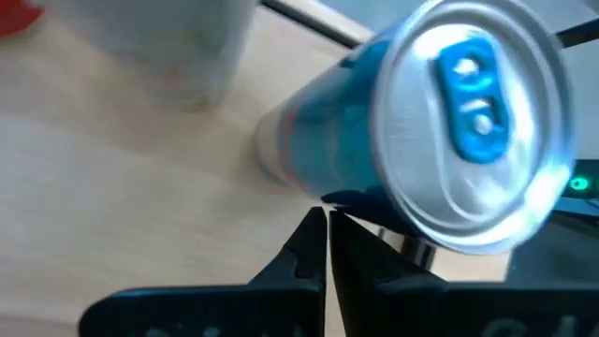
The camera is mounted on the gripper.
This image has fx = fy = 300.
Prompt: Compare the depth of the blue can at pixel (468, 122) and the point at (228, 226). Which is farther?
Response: Looks like the point at (228, 226).

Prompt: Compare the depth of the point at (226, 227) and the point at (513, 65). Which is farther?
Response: Looks like the point at (226, 227).

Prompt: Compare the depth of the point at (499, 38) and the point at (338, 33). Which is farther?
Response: Looks like the point at (338, 33).

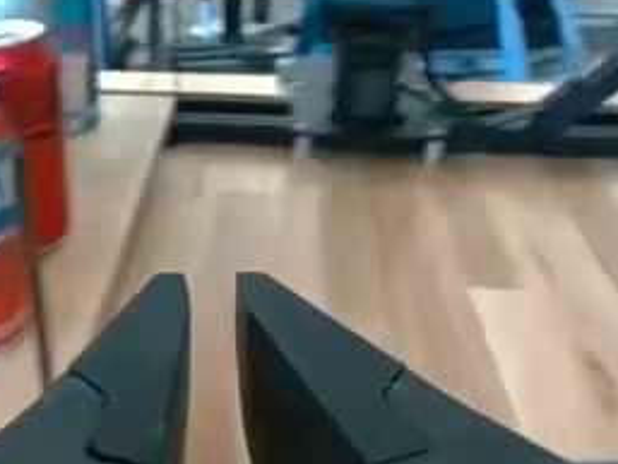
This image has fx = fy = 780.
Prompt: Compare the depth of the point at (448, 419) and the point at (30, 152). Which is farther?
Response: Looks like the point at (30, 152).

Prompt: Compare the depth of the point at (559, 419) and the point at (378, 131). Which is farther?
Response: Looks like the point at (378, 131).

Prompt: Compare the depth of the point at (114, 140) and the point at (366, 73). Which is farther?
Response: Looks like the point at (366, 73).

